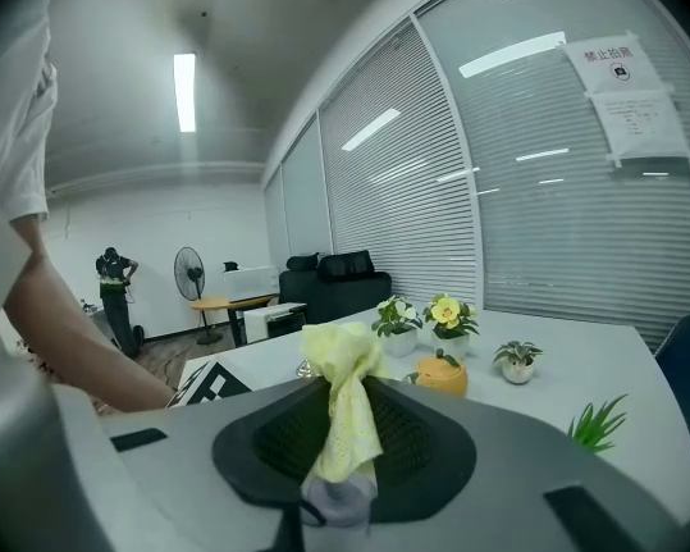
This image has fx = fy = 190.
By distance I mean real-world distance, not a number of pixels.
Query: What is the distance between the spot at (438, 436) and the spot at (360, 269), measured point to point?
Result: roughly 1.08 m
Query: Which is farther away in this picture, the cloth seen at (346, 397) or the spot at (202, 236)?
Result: the spot at (202, 236)
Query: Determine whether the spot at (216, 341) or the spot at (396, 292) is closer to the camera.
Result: the spot at (396, 292)
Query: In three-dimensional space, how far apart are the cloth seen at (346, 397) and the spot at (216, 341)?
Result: roughly 3.06 m
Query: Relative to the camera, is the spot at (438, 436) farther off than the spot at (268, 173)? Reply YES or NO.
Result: NO
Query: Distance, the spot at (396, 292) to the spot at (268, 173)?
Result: roughly 3.07 m
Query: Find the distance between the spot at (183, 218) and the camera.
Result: roughly 2.69 m
